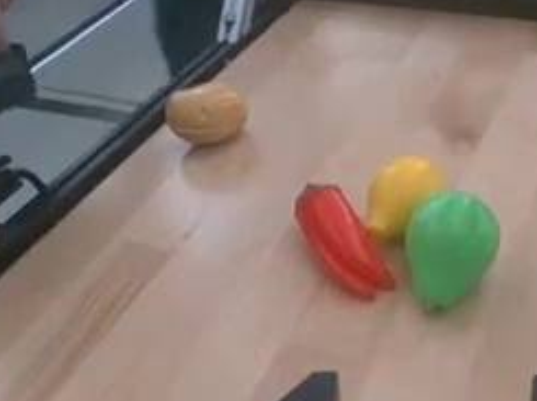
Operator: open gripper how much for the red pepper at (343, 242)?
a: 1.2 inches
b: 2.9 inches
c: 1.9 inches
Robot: a
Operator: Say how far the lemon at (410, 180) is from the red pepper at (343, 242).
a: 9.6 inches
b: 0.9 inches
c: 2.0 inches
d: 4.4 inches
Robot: c
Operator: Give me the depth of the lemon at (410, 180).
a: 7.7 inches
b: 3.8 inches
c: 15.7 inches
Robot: c
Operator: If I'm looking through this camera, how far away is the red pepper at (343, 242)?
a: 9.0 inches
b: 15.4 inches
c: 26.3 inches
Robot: b
